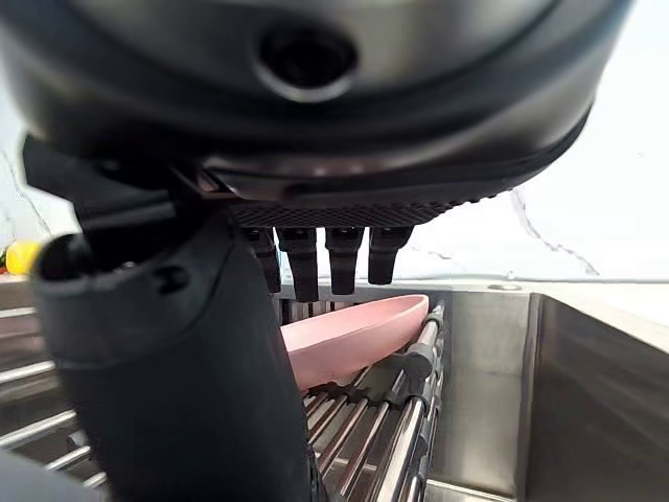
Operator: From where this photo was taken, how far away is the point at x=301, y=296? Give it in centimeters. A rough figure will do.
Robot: around 17 centimeters
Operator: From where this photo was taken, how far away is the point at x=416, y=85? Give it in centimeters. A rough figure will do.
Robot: around 5 centimeters
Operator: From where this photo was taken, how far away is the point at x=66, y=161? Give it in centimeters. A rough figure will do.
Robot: around 5 centimeters
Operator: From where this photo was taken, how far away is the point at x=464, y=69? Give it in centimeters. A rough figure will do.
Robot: around 5 centimeters
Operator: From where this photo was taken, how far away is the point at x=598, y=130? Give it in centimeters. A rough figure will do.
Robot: around 38 centimeters
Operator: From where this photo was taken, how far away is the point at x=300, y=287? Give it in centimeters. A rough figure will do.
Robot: around 17 centimeters
